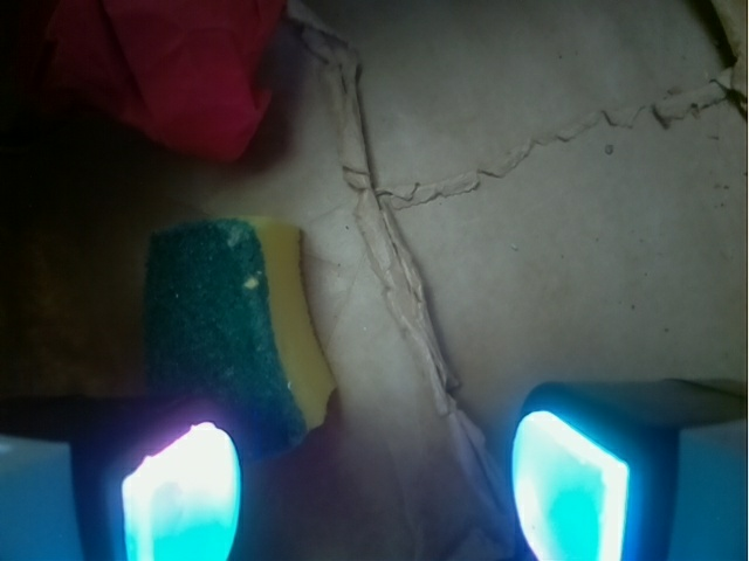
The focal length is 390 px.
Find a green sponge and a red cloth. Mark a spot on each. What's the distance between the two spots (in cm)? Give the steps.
Green sponge: at (226, 332), depth ≈ 7.8 cm
Red cloth: at (164, 69), depth ≈ 6.9 cm
Gap across the image ≈ 5.1 cm
Depth gap = 7.8 - 6.9 = 0.9 cm
Total distance = sqrt(gap across the image^2 + depth gap^2) = sqrt(5.1^2 + 0.9^2) = 5.2 cm
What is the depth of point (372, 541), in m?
0.10
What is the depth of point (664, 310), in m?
0.09
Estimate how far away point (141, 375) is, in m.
0.11
